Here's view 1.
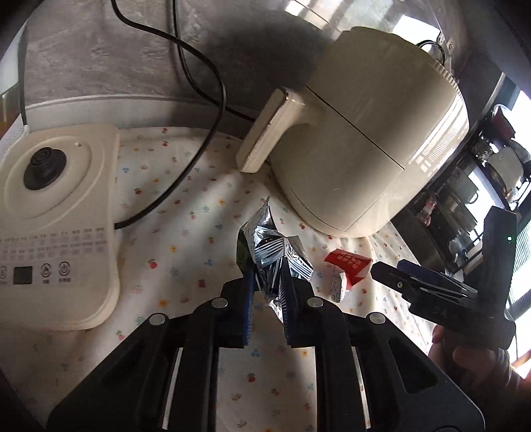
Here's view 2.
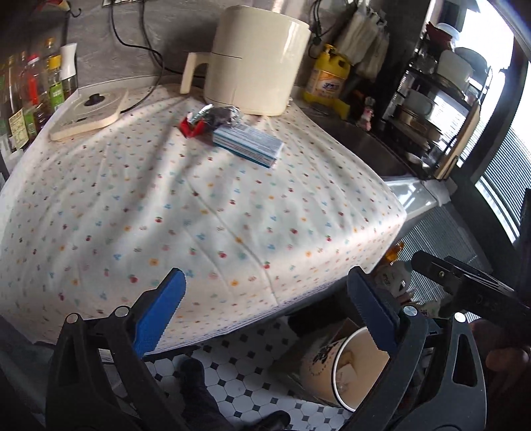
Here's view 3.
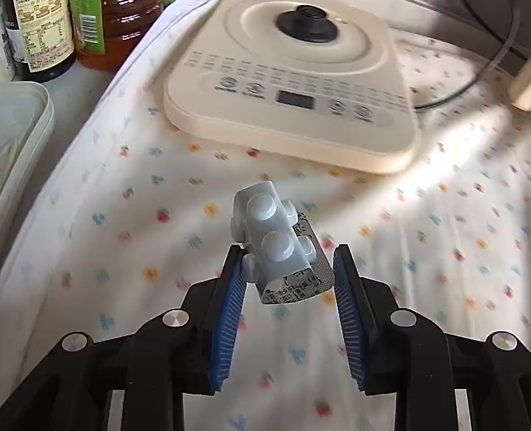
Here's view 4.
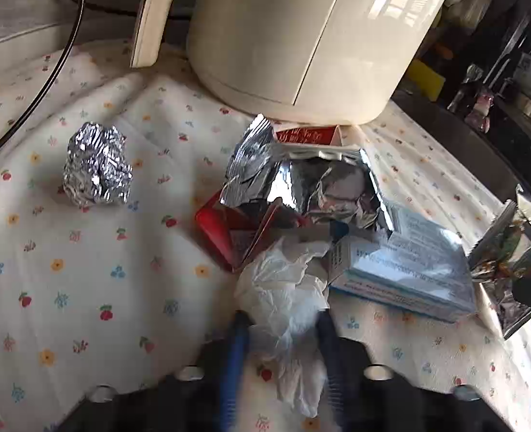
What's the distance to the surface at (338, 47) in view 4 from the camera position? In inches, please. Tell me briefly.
7.7 inches from the camera.
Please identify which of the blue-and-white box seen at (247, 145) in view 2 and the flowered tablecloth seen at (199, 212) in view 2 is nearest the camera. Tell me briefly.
The flowered tablecloth is nearer.
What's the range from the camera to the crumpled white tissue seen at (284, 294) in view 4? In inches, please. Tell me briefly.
4.6 inches, roughly.
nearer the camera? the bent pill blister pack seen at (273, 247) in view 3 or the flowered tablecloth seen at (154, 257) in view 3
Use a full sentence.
It looks like the bent pill blister pack is nearer.
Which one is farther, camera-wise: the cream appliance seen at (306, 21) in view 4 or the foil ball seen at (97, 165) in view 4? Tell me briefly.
That would be the cream appliance.
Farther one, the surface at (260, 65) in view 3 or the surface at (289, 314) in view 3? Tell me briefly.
My answer is the surface at (260, 65) in view 3.
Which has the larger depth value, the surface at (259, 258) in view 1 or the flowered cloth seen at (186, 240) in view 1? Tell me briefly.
I think the flowered cloth seen at (186, 240) in view 1.
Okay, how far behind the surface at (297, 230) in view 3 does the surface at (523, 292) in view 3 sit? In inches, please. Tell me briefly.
2.0 inches.
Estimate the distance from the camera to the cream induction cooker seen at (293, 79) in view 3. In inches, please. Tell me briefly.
Approximately 8.7 inches.
